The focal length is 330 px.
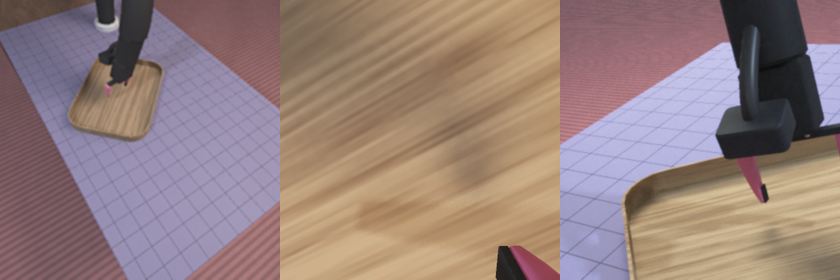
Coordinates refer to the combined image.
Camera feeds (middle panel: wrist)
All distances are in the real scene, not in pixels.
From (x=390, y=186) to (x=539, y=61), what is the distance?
2.11 inches

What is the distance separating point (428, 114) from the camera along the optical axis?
0.10m

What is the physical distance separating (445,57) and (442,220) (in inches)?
1.85

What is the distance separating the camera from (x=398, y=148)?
0.316ft

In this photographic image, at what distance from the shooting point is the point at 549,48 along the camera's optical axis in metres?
0.09

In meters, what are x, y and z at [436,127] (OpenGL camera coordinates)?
(0.005, 0.003, -0.095)

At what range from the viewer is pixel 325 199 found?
3.93 inches

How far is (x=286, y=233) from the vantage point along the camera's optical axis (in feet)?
0.34

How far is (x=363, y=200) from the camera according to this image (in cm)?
9.9

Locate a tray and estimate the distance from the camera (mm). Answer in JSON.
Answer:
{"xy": [397, 147], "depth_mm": 96}

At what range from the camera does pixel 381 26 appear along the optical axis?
9.3cm

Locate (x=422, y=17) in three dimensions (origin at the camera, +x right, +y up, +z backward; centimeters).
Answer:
(0.1, 3.3, -9.2)

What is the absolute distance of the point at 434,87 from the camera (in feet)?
0.31
